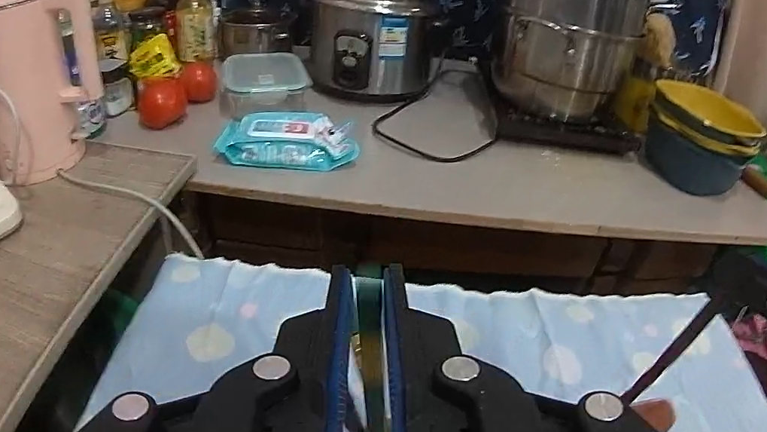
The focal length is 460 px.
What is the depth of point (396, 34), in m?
0.797
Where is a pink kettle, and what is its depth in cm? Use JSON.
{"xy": [36, 75], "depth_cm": 46.1}
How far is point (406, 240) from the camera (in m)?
0.727
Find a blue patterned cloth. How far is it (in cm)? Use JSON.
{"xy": [232, 332], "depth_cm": 40.0}
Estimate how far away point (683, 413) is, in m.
0.331
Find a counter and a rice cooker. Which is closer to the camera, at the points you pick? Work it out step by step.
Counter: pixel (517, 187), depth ≈ 65.2 cm
Rice cooker: pixel (374, 38), depth ≈ 79.1 cm
Depths: 65.2 < 79.1
Closer to the camera: counter
